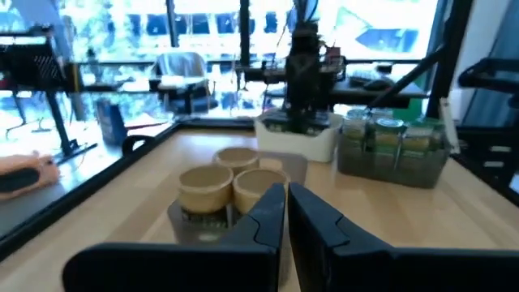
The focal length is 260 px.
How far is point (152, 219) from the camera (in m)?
0.390
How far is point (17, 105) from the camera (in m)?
3.168
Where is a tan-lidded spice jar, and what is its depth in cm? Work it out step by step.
Pixel: (206, 181)
Edges: (179, 188), (231, 188)
Apparent size = 231 − 179 = 52 px
True size ≈ 5.0 cm
Depth = focal length × true size ÷ apparent size = 260 × 5.0 ÷ 52 = 25.0 cm
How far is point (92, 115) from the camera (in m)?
3.359
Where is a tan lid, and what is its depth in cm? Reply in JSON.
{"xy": [253, 182], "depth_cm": 27.1}
